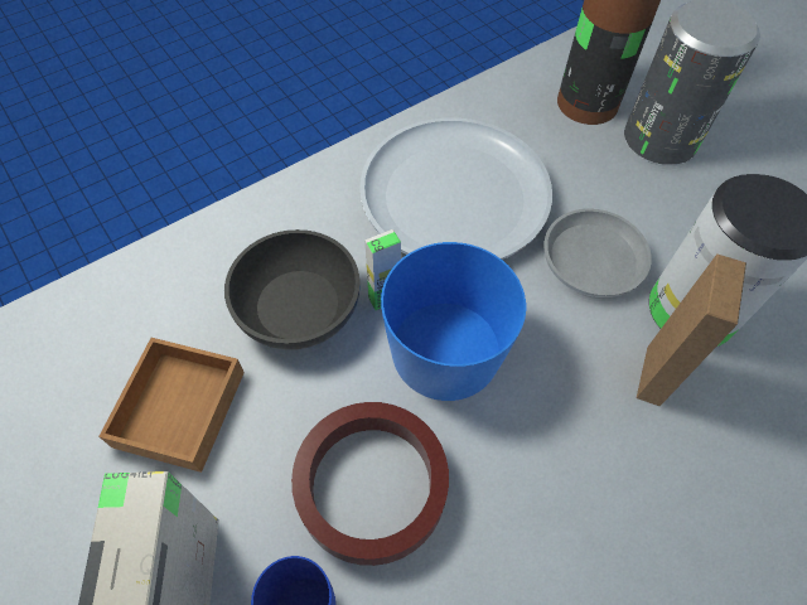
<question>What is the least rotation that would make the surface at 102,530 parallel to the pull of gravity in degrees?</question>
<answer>90°.</answer>
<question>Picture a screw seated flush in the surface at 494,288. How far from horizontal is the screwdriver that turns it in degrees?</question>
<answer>5°.</answer>
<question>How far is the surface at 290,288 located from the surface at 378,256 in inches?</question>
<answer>3.7 inches.</answer>
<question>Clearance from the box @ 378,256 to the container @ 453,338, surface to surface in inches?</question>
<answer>0.3 inches.</answer>
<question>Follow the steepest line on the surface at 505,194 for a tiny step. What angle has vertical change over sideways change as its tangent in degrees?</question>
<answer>0°.</answer>
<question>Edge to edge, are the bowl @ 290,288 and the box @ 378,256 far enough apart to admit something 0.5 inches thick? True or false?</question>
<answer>False.</answer>
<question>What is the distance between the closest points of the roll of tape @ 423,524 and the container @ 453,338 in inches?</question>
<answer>0.8 inches.</answer>
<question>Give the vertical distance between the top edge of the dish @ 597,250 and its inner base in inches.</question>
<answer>0.4 inches.</answer>
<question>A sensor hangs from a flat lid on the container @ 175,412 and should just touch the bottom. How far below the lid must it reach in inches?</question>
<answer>0.8 inches.</answer>
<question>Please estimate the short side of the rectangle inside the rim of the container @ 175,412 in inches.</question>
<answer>2.3 inches.</answer>
